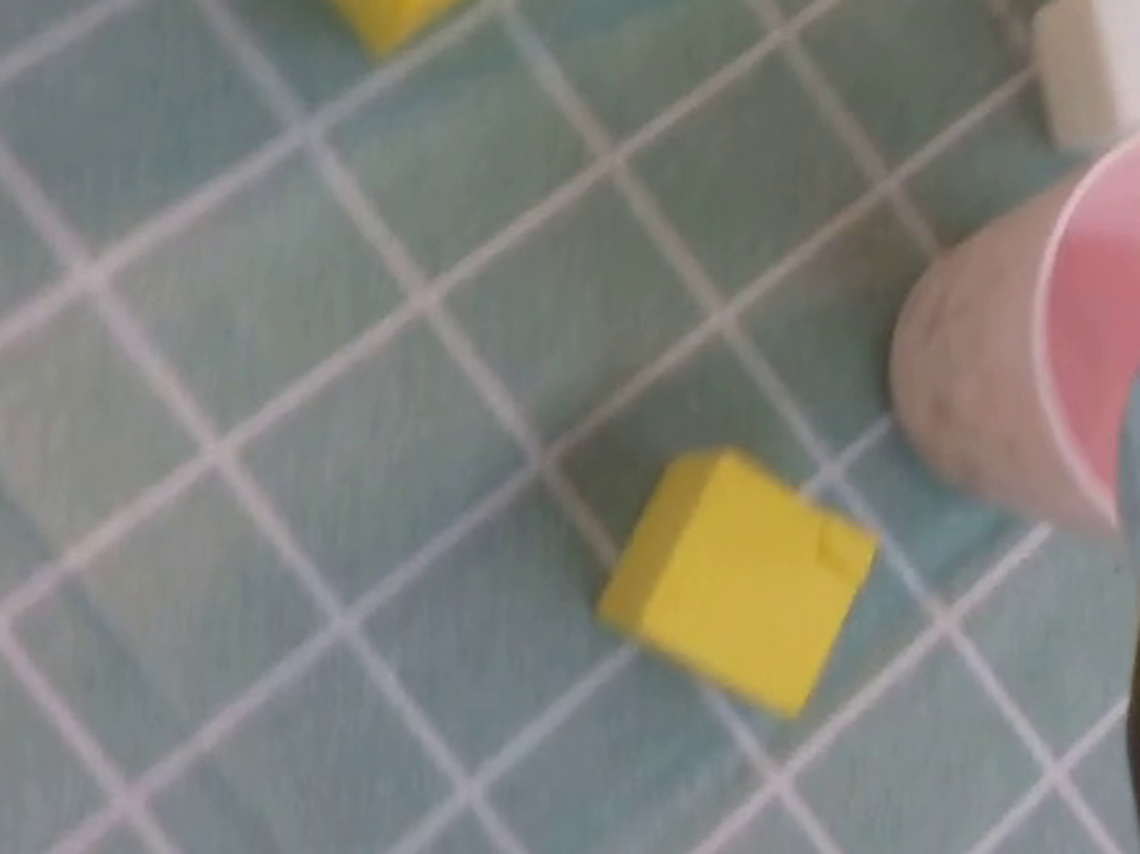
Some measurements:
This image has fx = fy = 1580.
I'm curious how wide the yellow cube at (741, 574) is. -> About 1.8 inches.
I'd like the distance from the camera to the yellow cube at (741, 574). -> About 11.3 inches.
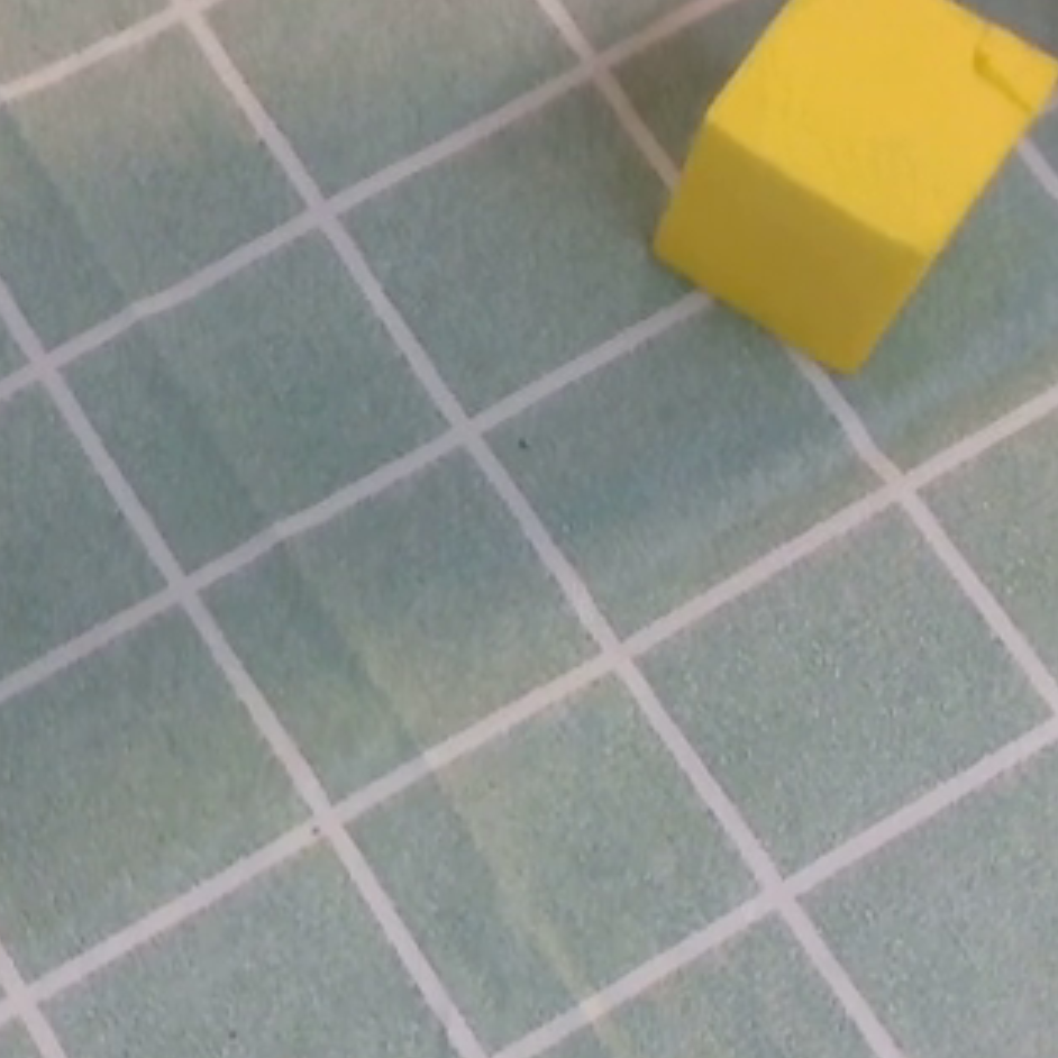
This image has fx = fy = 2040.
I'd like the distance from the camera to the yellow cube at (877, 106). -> About 10.6 inches.
